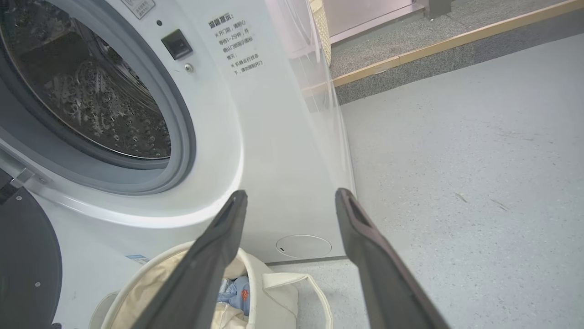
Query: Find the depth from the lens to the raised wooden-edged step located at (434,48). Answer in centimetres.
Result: approximately 71.3 centimetres
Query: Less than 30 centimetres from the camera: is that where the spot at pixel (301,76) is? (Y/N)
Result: Y
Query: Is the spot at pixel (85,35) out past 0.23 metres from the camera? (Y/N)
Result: Y
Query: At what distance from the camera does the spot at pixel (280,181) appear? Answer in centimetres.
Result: approximately 31.4 centimetres
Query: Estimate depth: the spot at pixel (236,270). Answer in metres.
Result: approximately 0.425 metres
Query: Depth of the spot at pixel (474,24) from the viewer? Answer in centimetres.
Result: approximately 68.9 centimetres
